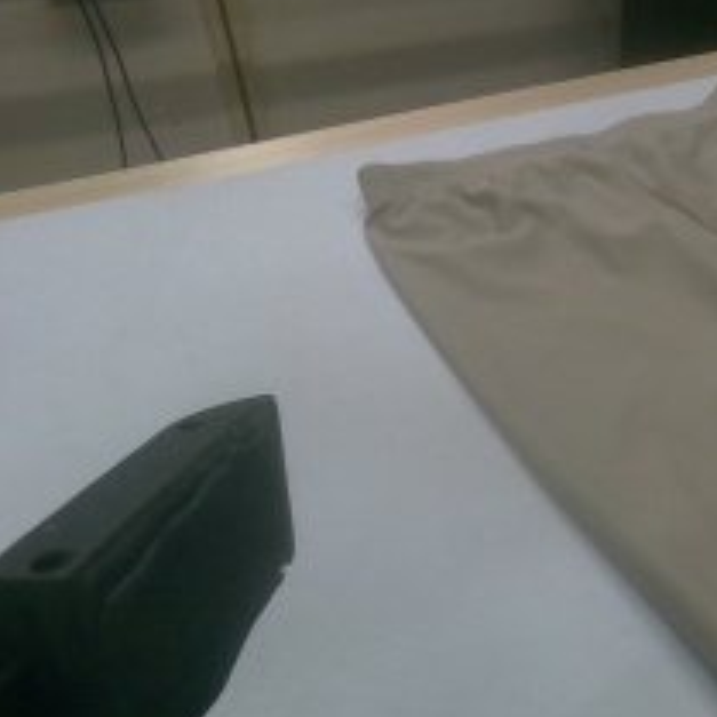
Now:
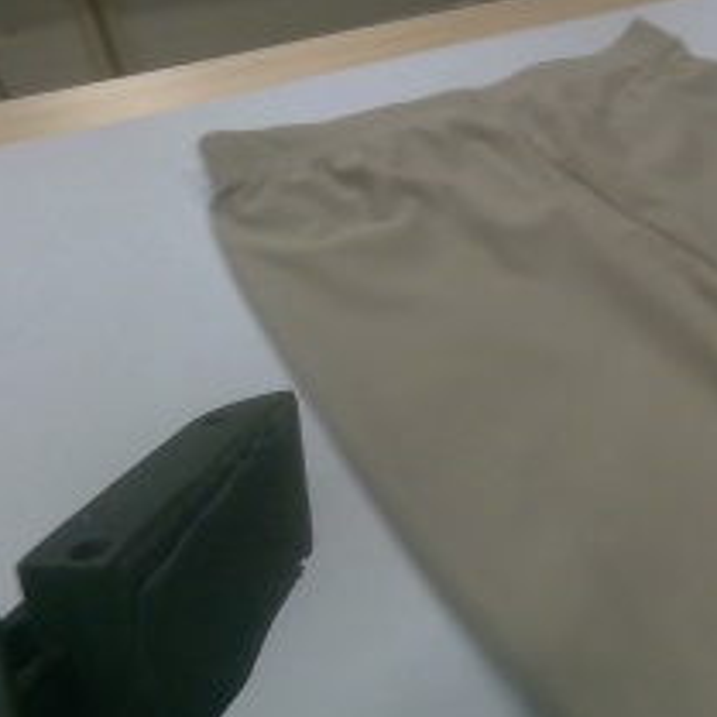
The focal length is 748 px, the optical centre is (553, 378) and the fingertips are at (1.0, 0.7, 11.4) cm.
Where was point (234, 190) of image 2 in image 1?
[385, 209]
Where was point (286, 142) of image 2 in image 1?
[427, 173]
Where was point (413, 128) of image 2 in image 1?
[531, 164]
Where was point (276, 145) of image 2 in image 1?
[419, 175]
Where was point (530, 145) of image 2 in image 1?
[629, 178]
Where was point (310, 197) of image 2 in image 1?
[446, 214]
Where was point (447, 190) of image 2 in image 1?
[560, 209]
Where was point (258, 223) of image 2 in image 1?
[404, 233]
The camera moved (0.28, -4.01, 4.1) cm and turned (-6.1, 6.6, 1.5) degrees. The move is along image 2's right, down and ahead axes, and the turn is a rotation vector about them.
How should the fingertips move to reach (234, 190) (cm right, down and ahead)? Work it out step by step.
Same point in image 1: (385, 209)
Lens distortion: small
Without the rotation = (385, 209) rotated by (6.1, -6.6, -1.5) degrees = (279, 121)
Parallax in y = 121 - 190 = -69 px
Pixels from centre = 121 - 378 = -257 px
Depth = (focal length * move down - pixels from centre * move ahead) / parallax = (748 * (-4.01) - (-257) * 4.1) / (-69) = (-2999.48 - (-1053.7)) / (-69) = -1945.78 / (-69) = 28.2 cm
Right of the camera = (x - centre x) * depth / focal length = (234 - 553) * 28.2 / 748 = -12.0 cm
Down from the camera = (y - centre y) * depth / focal length = (190 - 378) * 28.2 / 748 = -7.1 cm
From the fingertips = (right, down, depth) - fingertips = (-12.0, -7.1, 28.2) - (1.0, 0.7, 11.4) = (-13.0, -7.8, 16.8) cm
Is that point where the fingertips would close? no
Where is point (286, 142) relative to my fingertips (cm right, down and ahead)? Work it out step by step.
Same point in image 1: (427, 173)
Lens distortion: small
Without the rotation = (427, 173) rotated by (6.1, -6.6, -1.5) degrees = (323, 82)
Parallax in y = 82 - 142 = -60 px
Pixels from centre = 82 - 378 = -296 px
Depth = (focal length * move down - pixels from centre * move ahead) / parallax = (748 * (-4.01) - (-296) * 4.1) / (-60) = (-2999.48 - (-1213.6)) / (-60) = -1785.88 / (-60) = 29.8 cm
Right of the camera = (x - centre x) * depth / focal length = (286 - 553) * 29.8 / 748 = -10.6 cm
Down from the camera = (y - centre y) * depth / focal length = (142 - 378) * 29.8 / 748 = -9.4 cm
From the fingertips = (right, down, depth) - fingertips = (-10.6, -9.4, 29.8) - (1.0, 0.7, 11.4) = (-11.6, -10.1, 18.4) cm
Is that point where the fingertips would close? no
